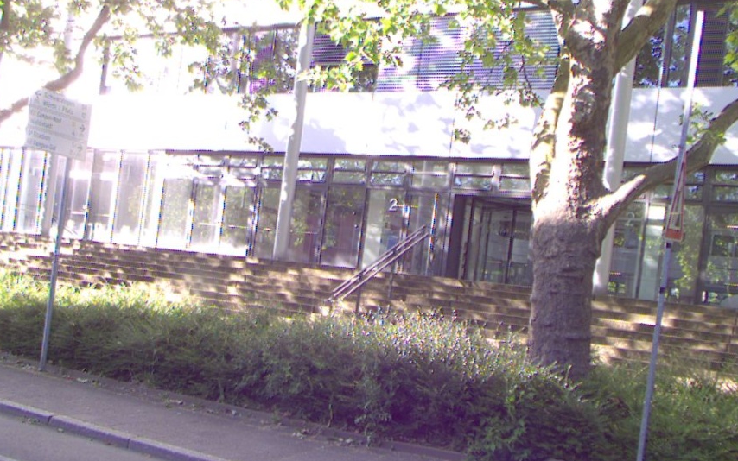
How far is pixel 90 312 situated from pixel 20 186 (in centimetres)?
2150

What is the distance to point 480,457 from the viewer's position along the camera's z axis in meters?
8.29

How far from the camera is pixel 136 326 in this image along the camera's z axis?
37.7 ft

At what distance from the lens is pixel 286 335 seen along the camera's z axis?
403 inches

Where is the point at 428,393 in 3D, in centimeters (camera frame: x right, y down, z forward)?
(59, 159, 860)

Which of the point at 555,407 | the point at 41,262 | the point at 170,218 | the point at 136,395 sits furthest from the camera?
the point at 170,218

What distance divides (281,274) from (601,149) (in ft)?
37.3

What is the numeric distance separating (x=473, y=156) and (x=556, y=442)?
15022 millimetres

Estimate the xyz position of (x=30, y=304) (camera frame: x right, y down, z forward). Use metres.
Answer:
(-4.95, 1.03, 12.07)

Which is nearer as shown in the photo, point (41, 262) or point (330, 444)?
point (330, 444)

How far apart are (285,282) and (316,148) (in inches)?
271

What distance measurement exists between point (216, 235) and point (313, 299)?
9443 mm

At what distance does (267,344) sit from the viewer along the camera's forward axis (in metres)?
9.60

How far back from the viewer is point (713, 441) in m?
7.76

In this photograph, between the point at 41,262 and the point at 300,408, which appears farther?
the point at 41,262

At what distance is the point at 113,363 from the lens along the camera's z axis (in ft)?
34.6

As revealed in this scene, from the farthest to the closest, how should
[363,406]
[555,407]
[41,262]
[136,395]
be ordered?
[41,262], [136,395], [363,406], [555,407]

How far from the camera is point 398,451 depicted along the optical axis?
863 cm

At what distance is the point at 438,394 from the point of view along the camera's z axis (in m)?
8.57

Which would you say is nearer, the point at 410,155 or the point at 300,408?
the point at 300,408

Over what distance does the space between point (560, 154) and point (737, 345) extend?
23.5 ft

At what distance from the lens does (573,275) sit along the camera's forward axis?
344 inches

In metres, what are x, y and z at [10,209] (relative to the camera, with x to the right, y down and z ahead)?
(-12.36, -0.72, 28.60)
